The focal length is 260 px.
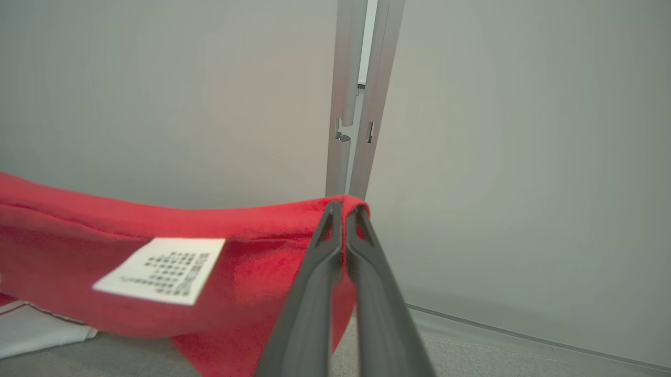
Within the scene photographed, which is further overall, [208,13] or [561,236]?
[561,236]

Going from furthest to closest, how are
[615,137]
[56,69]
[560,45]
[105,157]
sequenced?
[105,157] > [56,69] > [615,137] > [560,45]

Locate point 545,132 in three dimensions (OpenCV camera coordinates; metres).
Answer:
(0.311, -0.082, 0.374)

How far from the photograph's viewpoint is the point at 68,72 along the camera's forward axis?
1.424ft

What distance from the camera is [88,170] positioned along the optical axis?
55.4 cm

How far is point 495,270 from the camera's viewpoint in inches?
21.18

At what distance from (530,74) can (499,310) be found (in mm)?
533

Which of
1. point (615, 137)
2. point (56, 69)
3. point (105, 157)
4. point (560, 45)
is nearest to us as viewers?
point (560, 45)

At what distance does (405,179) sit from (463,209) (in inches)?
4.80

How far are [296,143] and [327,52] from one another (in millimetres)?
153

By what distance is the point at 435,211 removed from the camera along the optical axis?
48.1 cm

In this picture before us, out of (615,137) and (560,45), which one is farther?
(615,137)

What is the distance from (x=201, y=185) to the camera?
1.734 feet

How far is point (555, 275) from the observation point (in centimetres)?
51.8

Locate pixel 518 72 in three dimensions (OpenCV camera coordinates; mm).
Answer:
(245, -154, 338)

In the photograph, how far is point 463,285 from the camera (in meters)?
0.576

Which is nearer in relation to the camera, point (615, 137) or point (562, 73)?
point (562, 73)

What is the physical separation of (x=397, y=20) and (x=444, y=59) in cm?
8.0

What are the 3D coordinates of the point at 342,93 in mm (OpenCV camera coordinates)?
(11, -143, 393)

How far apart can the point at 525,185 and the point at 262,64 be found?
463 millimetres

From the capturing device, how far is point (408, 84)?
0.370 meters

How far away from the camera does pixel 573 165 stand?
39.2 cm

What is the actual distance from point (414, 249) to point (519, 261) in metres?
0.208
